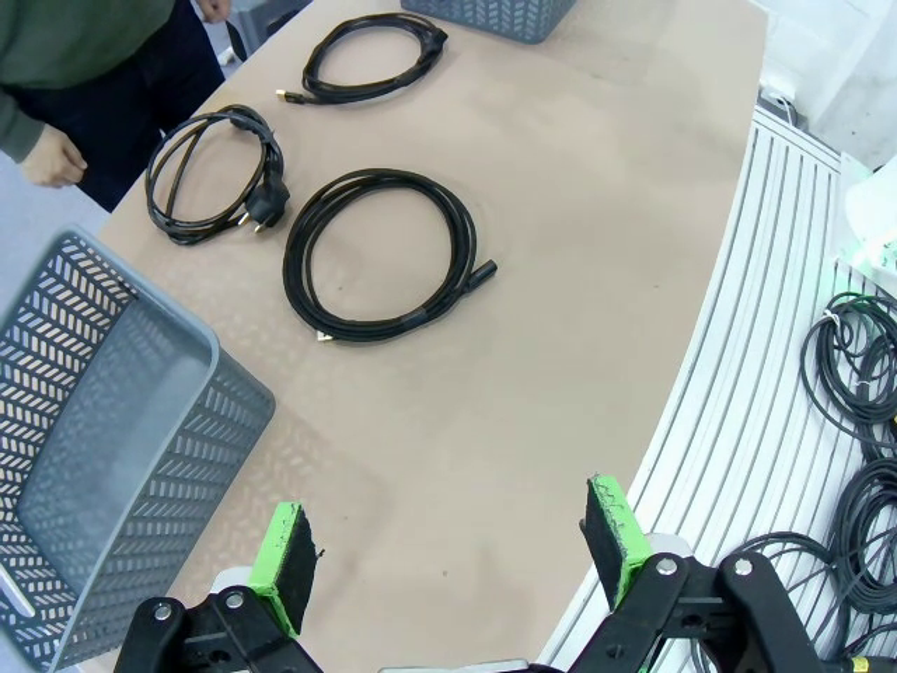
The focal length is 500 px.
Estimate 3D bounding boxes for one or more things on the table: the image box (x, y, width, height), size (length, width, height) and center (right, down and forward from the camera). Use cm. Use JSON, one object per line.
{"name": "black power cord", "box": [283, 168, 215, 174], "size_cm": [17.1, 17.1, 1.8], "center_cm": [-6.3, -7.8, 43.8]}
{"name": "black power cord", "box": [144, 105, 146, 140], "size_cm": [22.1, 15.2, 3.6], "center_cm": [-24.8, -17.4, 46.8]}

